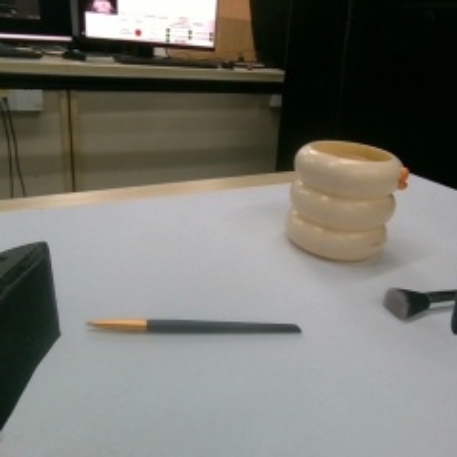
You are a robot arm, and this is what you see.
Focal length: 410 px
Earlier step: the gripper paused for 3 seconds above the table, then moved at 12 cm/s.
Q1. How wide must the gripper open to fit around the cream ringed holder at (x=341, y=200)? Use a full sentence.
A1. In reality, the cream ringed holder at (x=341, y=200) is 0.099 m wide.

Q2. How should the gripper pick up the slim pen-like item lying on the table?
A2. Grip it gently around the middle of its dark shaft, keeping clear of the tapered golden tip.

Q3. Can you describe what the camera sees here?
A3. A pale tabletop holds a dark pen-like item with a golden tip, a cream holder made of stacked rings, and a brush with a dark handle at the right edge. Dark gripper parts show at the sides of the view. Behind the table there is a desk with lit monitors.

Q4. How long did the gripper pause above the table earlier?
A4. 3 seconds

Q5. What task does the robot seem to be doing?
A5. Possibly putting the brush or pen-like item in the holder

